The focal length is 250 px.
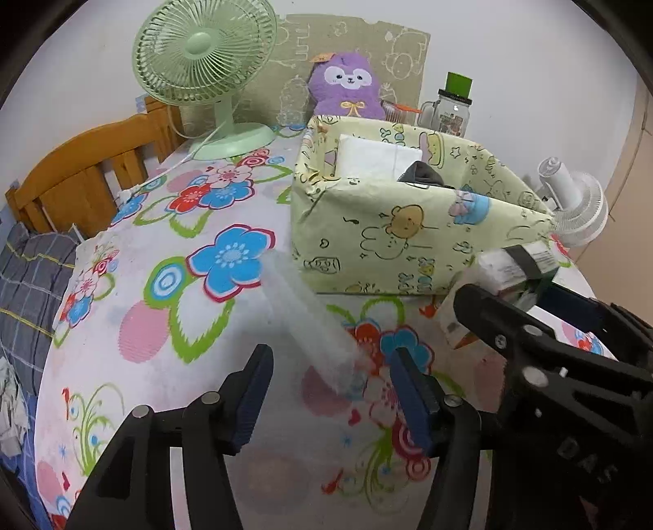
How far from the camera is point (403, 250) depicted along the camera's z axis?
15.1 centimetres

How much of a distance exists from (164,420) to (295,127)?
0.57m

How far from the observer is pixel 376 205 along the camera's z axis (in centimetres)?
12.1

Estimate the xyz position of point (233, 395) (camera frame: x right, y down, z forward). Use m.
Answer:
(-0.034, 0.039, 0.078)

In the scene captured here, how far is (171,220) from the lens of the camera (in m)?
0.25

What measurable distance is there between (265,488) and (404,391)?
103 mm

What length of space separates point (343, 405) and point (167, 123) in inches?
24.67

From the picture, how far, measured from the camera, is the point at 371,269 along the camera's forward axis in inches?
6.59

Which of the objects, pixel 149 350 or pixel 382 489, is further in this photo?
pixel 149 350

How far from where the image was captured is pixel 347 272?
0.17 meters

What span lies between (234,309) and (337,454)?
12.8cm

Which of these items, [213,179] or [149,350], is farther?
[213,179]

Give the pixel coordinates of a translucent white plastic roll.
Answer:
(306,318)

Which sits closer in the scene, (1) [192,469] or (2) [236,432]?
(1) [192,469]

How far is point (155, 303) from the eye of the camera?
18.1 cm

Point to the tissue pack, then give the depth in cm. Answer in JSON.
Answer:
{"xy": [514, 265], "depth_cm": 9.6}

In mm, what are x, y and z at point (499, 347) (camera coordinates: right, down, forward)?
(63, 23, 75)

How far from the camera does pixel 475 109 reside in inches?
17.95

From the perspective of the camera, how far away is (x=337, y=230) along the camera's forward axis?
0.452ft
